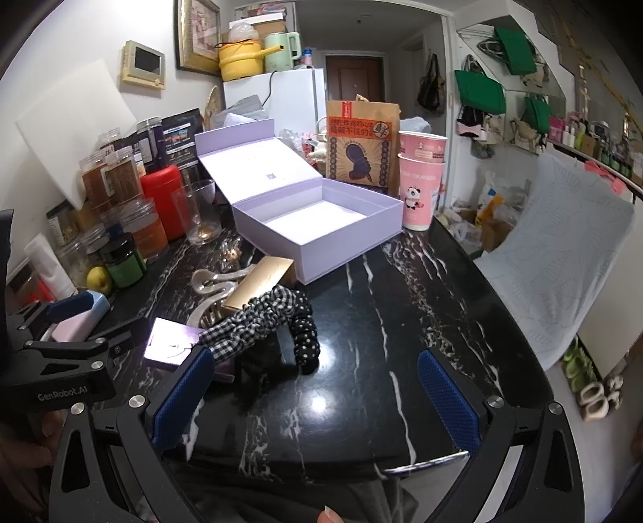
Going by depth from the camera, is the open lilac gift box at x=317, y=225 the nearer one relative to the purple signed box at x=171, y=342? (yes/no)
no
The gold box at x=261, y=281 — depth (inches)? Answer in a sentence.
Seen from the camera, the gold box at x=261, y=281 lies at a depth of 10.9 in.
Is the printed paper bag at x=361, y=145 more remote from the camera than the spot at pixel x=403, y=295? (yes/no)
yes
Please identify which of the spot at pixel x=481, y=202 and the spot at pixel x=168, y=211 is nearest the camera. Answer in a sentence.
Comparing how far the spot at pixel x=481, y=202 and the spot at pixel x=168, y=211 are from the camera, the nearer is the spot at pixel x=168, y=211.
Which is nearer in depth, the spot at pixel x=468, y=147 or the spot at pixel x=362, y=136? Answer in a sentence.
The spot at pixel x=468, y=147 and the spot at pixel x=362, y=136 differ in depth, and the closer of them is the spot at pixel x=362, y=136.
